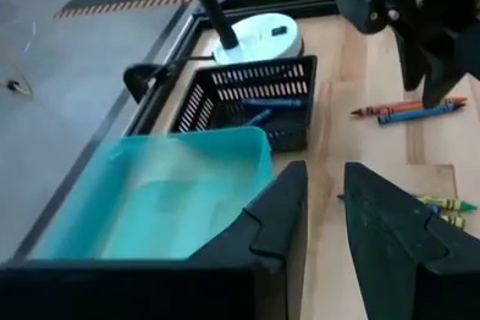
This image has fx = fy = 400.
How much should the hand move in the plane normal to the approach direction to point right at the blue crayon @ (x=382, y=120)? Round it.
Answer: right: 9 cm and down: 10 cm
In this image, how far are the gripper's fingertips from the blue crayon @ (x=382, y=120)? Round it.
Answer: 33 cm
